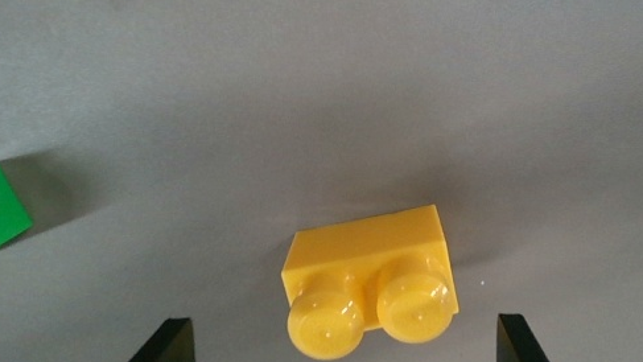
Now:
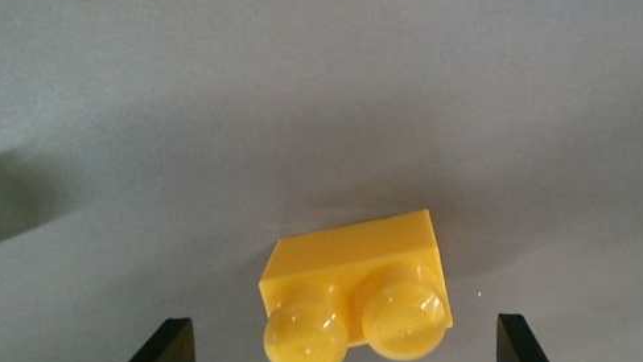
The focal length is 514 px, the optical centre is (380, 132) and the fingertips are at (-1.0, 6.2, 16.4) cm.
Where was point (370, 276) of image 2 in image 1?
[384, 266]
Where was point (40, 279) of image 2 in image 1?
[74, 268]
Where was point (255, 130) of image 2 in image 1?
[274, 130]
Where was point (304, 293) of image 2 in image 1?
[323, 282]
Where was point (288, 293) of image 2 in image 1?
[308, 283]
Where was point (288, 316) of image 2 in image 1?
[309, 303]
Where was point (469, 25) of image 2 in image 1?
[474, 34]
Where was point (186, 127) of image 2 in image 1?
[210, 128]
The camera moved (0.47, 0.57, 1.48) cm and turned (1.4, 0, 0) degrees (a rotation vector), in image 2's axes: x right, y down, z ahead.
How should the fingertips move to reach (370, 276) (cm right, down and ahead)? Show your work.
Same point in image 1: (384, 266)
Lens distortion: small
Corrected for the turn = (384, 266) rotated by (-1.4, 0, 0) degrees = (384, 280)
Parallax in x = 384 - 370 = 14 px
Pixels from centre = 384 - 380 = 4 px
Depth = (focal length * move right - pixels from centre * move ahead) / parallax = (514 * 0.47 - 4 * 1.48) / 14 = (241.58 - 5.92) / 14 = 235.66 / 14 = 16.8 cm
Right of the camera = (x - centre x) * depth / focal length = (370 - 380) * 16.8 / 514 = -0.3 cm
Down from the camera = (y - centre y) * depth / focal length = (276 - 132) * 16.8 / 514 = 4.7 cm
Offset = (right, down, depth) - fingertips = (-0.3, 4.7, 16.8) - (-1.0, 6.2, 16.4) = (0.7, -1.5, 0.4) cm
Between the fingers? maybe
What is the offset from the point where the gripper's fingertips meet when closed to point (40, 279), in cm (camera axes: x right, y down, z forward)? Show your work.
Same point in image 1: (74, 268)
Lens distortion: small
Corrected for the turn = (74, 268) rotated by (-1.4, 0, 0) degrees = (72, 282)
Parallax in x = 72 - 40 = 32 px
Pixels from centre = 72 - 380 = -308 px
Depth = (focal length * move right - pixels from centre * move ahead) / parallax = (514 * 0.47 - (-308) * 1.48) / 32 = (241.58 - (-455.84)) / 32 = 697.42 / 32 = 21.8 cm
Right of the camera: about -14.6 cm
Down from the camera: about 6.3 cm
Offset = (right, down, depth) - fingertips = (-14.6, 6.3, 21.8) - (-1.0, 6.2, 16.4) = (-13.6, 0.1, 5.4) cm
Between the fingers? no
